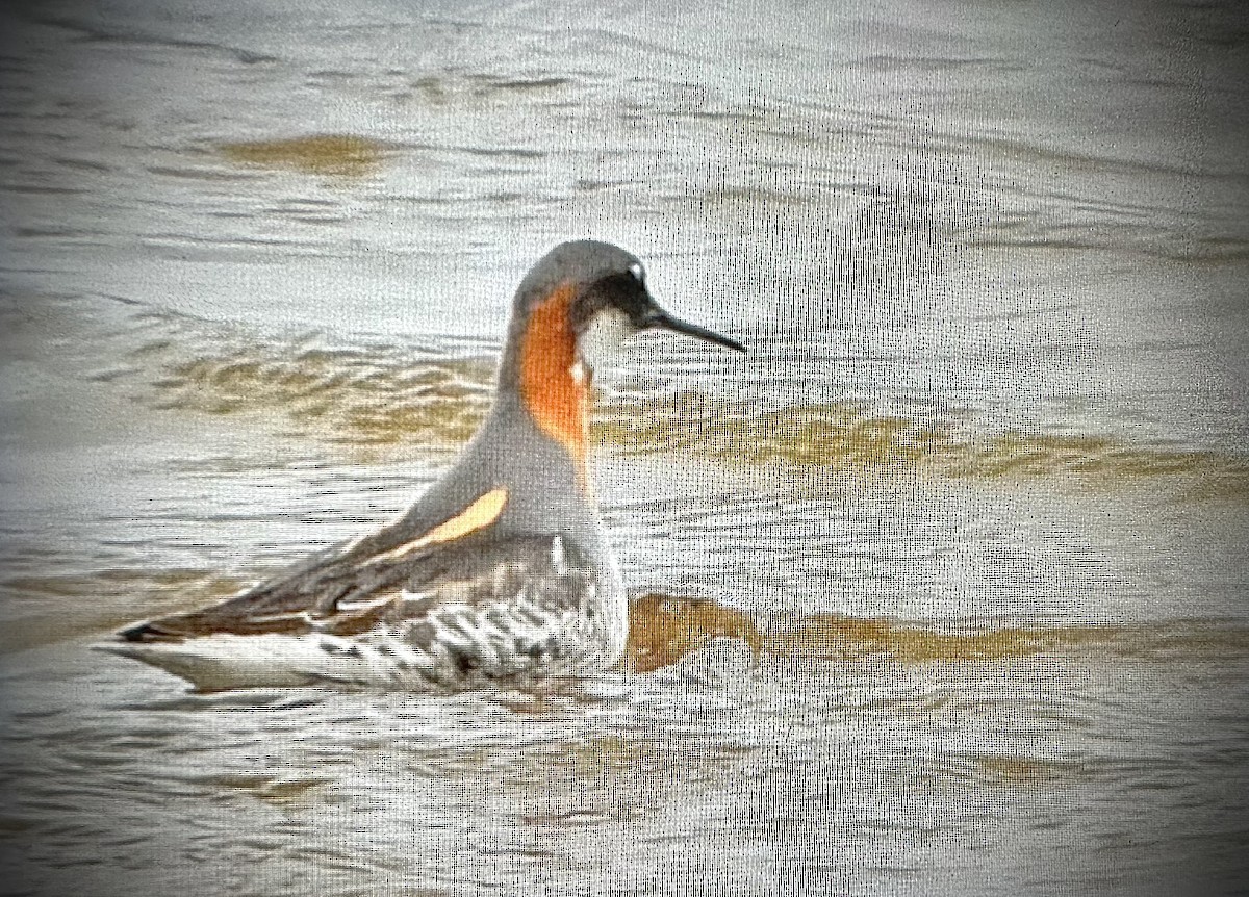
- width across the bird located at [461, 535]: 2.0 inches
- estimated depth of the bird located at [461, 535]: 13.8 inches
